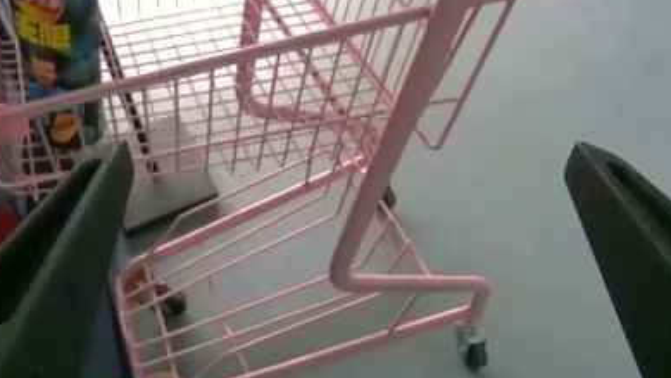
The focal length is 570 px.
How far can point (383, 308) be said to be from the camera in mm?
1091

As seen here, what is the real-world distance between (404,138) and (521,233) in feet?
2.600

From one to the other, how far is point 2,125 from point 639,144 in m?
1.413

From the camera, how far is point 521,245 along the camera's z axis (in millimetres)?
1209

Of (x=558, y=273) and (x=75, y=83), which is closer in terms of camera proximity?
(x=75, y=83)

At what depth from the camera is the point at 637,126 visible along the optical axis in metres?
1.449

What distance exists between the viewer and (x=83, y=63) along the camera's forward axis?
46.0 centimetres

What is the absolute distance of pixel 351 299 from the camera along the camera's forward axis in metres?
1.104

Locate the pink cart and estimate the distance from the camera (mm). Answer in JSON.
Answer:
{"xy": [445, 25], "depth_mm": 434}

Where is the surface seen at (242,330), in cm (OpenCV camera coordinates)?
(-17.5, 26.1, 104.1)

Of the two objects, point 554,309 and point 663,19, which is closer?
point 554,309

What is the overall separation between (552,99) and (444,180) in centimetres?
41.9

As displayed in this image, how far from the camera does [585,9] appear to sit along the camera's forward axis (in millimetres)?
1744

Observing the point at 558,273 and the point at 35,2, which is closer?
the point at 35,2

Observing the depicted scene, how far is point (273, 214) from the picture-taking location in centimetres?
122.0

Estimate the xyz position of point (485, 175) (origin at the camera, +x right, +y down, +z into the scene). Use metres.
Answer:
(0.339, -0.032, 1.322)

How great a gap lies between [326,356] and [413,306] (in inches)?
10.14

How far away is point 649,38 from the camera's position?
1671 mm
